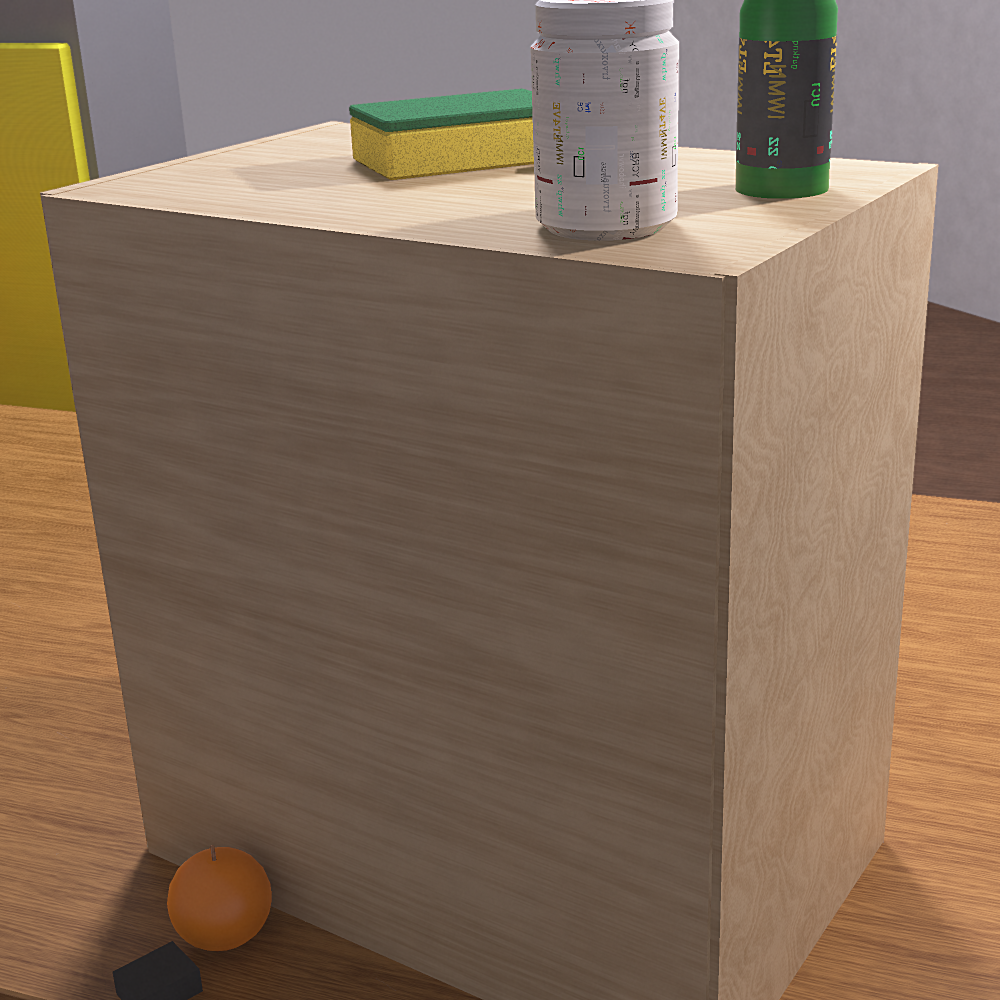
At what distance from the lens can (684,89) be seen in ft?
19.58

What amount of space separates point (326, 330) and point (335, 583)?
0.473 ft

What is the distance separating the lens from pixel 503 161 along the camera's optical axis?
0.83m

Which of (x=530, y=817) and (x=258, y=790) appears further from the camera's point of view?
(x=258, y=790)

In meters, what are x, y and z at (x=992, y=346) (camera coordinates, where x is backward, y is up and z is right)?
(-4.569, 0.480, 1.541)

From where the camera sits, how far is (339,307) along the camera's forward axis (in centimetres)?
71.9

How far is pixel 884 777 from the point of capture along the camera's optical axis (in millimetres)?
940

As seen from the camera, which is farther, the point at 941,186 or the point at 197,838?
the point at 941,186

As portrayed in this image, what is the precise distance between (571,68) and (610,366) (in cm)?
13.0

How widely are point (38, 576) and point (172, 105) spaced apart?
2.938 feet

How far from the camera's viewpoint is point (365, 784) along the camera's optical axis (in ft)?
2.75

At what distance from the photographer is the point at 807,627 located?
2.480 ft

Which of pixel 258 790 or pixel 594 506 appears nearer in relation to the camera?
pixel 594 506

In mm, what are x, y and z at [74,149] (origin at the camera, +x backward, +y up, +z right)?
(-1863, 447, -543)

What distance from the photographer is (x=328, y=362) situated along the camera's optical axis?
2.416 ft

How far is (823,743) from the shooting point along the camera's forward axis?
0.82m

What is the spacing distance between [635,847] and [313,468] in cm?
25.6

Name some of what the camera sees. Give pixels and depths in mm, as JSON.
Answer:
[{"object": "jar", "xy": [605, 117], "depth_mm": 637}, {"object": "block", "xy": [159, 976], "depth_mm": 852}]
